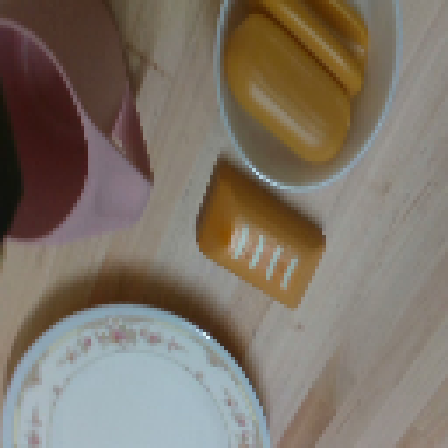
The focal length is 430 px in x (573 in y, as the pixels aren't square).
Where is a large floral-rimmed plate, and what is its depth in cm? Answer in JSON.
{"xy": [110, 376], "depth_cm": 37.9}
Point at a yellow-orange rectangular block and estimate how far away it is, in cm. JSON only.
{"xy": [243, 229], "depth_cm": 31.3}
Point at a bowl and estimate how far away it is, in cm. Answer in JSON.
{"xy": [267, 155], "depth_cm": 29.1}
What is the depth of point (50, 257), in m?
0.35
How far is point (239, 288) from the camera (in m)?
0.36
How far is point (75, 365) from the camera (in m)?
0.37
